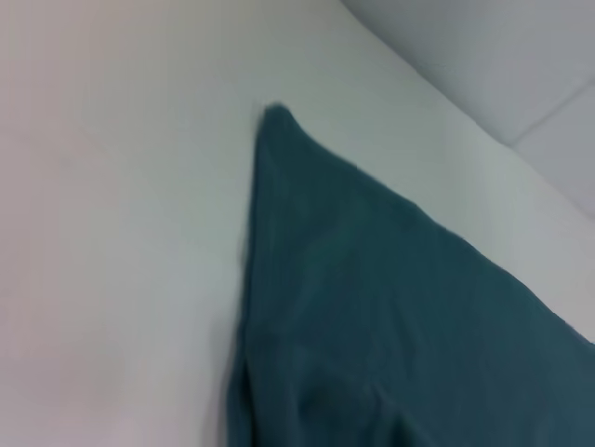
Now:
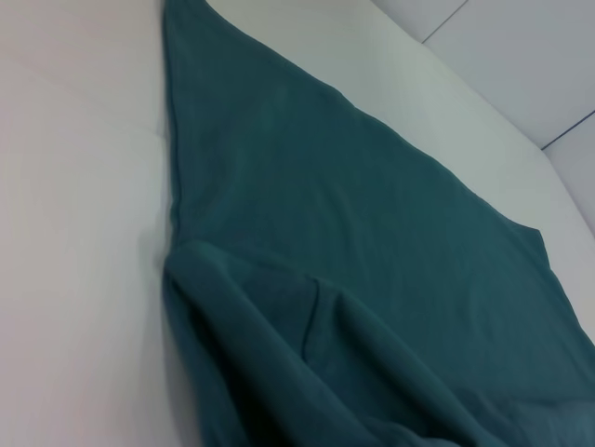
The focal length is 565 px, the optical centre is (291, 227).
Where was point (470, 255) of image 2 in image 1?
[540, 378]
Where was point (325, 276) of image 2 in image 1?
[382, 402]
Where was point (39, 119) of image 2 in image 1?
[126, 241]
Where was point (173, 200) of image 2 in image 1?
[238, 320]
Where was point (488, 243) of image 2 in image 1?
[560, 364]
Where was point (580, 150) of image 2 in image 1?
out of view
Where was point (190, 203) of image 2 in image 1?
[253, 324]
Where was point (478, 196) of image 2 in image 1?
[552, 309]
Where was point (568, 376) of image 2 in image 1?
out of view
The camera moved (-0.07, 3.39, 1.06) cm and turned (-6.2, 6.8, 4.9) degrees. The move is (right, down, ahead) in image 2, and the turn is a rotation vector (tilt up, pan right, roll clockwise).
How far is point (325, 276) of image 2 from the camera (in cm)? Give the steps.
Same point in image 1: (382, 402)
Lens distortion: small
Without the rotation = (382, 402) rotated by (6.2, -6.8, -4.9) degrees = (324, 330)
Parallax in y = 330 - 276 = 54 px
Pixels from centre = 330 - 227 = 103 px
Depth = (focal length × move down - pixels from centre × move ahead) / parallax = (565 × 3.39 - 103 × 1.06) / 54 = (1915.35 - 109.18) / 54 = 1806.17 / 54 = 33.4 cm
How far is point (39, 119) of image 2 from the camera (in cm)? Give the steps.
Same point in image 1: (126, 241)
Lens distortion: small
Without the rotation = (126, 241) rotated by (6.2, -6.8, -4.9) degrees = (49, 197)
Parallax in y = 197 - 119 = 78 px
Pixels from centre = 197 - 227 = -30 px
Depth = (focal length × move down - pixels from centre × move ahead) / parallax = (565 × 3.39 - (-30) × 1.06) / 78 = (1915.35 - (-31.8)) / 78 = 1947.15 / 78 = 25.0 cm
